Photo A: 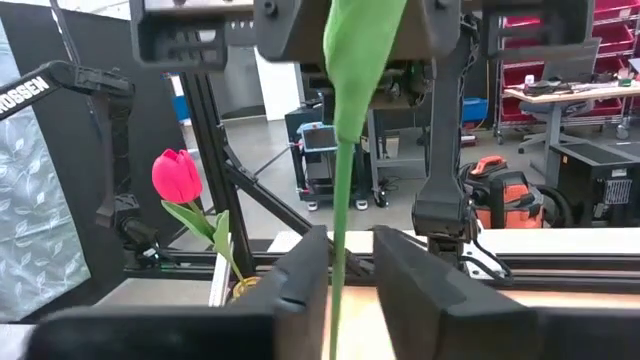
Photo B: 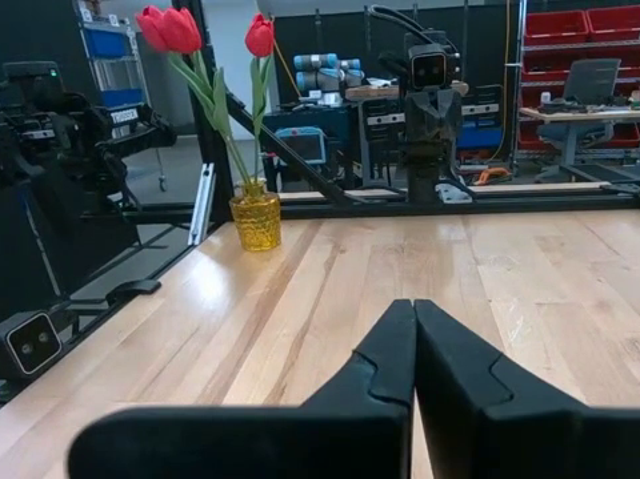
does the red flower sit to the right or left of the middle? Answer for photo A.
left
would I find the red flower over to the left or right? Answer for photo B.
left
